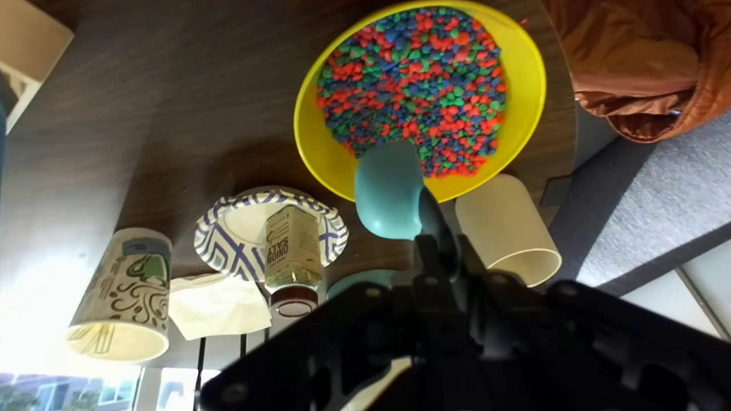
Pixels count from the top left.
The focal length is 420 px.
(1) Moving the yellow bowl located at column 331, row 163 horizontally to reach the patterned paper cup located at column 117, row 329: right or left?
Solution: Left.
(2) Which side is the patterned dish located at column 229, row 230 on compared to the patterned paper cup in the image, right or left?
Solution: Right.
(3) vertically in the picture, does the patterned dish located at column 229, row 230 go down or up to reach the patterned paper cup?
Solution: Down.
